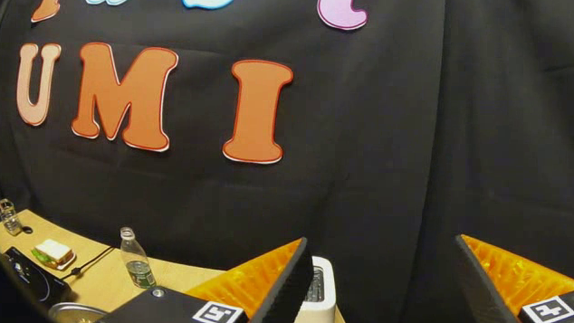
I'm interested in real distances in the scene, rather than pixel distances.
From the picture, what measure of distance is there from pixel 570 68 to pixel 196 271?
3.538 ft

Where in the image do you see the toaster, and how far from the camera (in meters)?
[317,311], 0.413 meters

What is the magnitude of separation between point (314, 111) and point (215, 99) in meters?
0.26

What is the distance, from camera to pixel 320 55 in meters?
0.71

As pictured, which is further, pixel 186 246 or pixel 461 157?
pixel 186 246

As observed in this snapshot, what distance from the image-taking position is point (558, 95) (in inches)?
15.49

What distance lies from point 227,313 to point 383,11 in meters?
0.88

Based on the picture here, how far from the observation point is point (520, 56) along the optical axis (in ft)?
1.63

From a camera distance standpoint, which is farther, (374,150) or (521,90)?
(374,150)

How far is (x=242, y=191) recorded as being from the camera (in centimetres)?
78.3

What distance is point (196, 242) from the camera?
82.4 cm

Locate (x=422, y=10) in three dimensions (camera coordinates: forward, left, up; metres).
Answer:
(0.717, -0.400, 0.537)

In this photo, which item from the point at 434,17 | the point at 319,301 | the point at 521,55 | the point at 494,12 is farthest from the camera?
the point at 434,17

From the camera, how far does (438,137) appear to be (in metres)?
0.77

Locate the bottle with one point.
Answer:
(137, 260)

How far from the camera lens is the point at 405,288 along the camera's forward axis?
2.809ft

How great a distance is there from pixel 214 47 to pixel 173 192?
452 mm

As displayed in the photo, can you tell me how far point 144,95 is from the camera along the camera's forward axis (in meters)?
0.71

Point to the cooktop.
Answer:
(30, 275)

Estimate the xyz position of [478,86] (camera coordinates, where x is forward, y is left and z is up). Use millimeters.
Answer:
(658, -532, 231)
